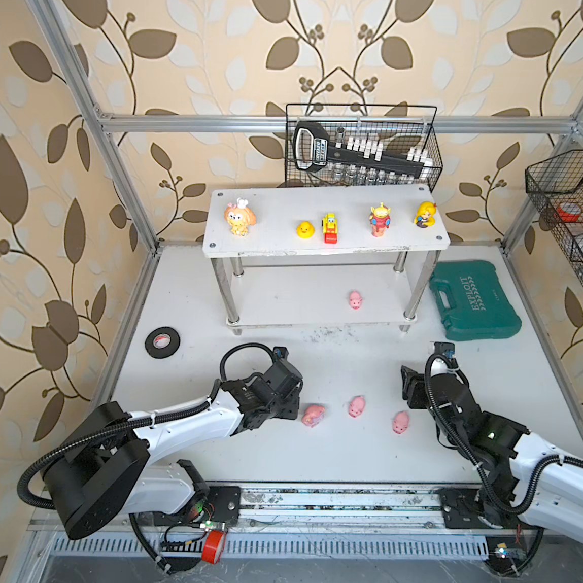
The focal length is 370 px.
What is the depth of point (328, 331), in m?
1.015
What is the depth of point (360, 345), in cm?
98.4
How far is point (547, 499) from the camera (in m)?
0.592
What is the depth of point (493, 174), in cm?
105.8
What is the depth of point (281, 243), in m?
0.748
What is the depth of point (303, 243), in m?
0.745
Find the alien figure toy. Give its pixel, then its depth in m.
(380, 218), 0.717 m
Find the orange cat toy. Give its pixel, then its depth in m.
(239, 218), 0.722 m
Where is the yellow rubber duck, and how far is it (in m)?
(305, 229), 0.739 m
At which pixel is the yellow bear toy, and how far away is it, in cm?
(425, 217), 76.1 cm
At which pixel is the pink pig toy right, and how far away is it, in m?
(355, 300), 0.976 m
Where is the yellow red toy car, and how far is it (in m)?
(330, 222), 0.750 m
